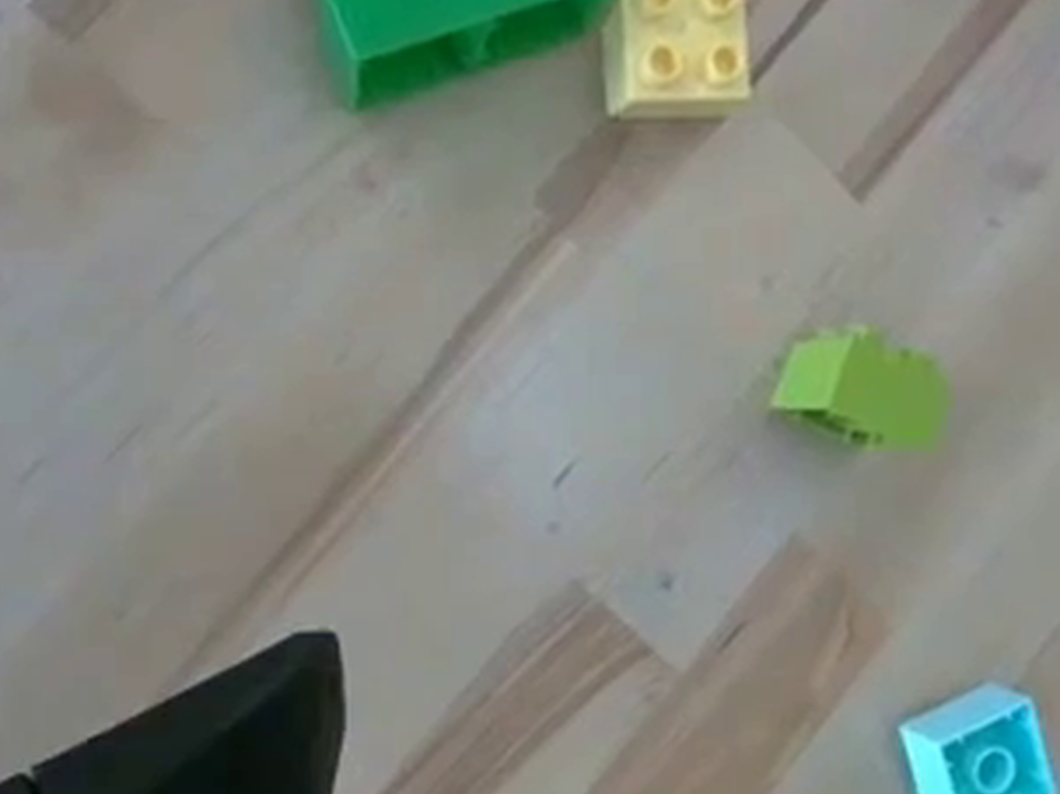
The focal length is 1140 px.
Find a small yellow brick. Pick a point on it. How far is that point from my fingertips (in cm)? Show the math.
Where the fingertips would meet: at (733, 674), depth ≈ 11.0 cm
Small yellow brick: at (676, 50), depth ≈ 26.8 cm
Forward = object depth − fingertip depth = 26.8 − 11.0 = 15.8 cm
Right of the fingertips ≈ 0.1 cm
Down from the fingertips ≈ -12.0 cm
Distance = √(forward² + right² + down²) = √(15.8² + 0.1² + (-12.0)²) = 19.8 cm
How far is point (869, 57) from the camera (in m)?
0.308
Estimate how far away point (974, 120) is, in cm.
32.0
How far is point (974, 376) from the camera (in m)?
0.324
